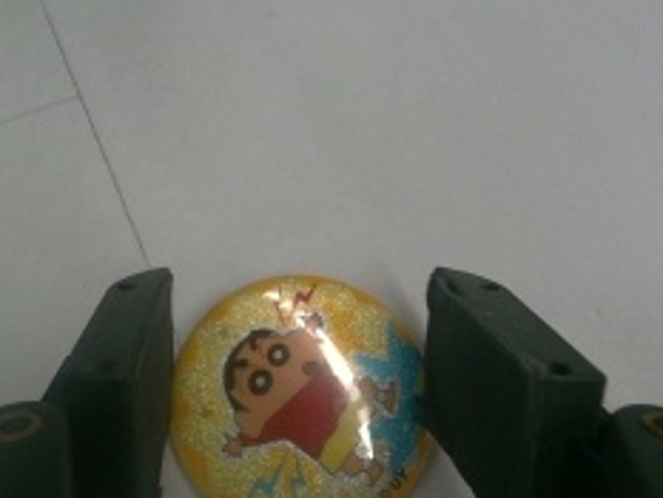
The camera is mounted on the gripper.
<question>Tell me if the round cartoon badge at (300, 408) is beyond 4.6 centimeters from the camera. Return a boolean.</question>
<answer>true</answer>
<question>How far do you reckon pixel (362, 308) is from the round cartoon badge at (300, 408)?</question>
<answer>Around 1.8 centimeters, point to point.</answer>
<question>closer one? pixel (220, 240) / pixel (362, 308)</question>
<answer>Pixel (362, 308).</answer>
<question>How far off is pixel (544, 58) from whoever took this picture?</question>
<answer>Somewhere near 14.3 centimeters.</answer>
<question>How far is pixel (291, 479) from where the picture was taken?</question>
<answer>8.1 centimeters from the camera.</answer>
<question>Along the viewing direction, how far away is pixel (598, 89)?</question>
<answer>I'd estimate 14.1 centimeters.</answer>
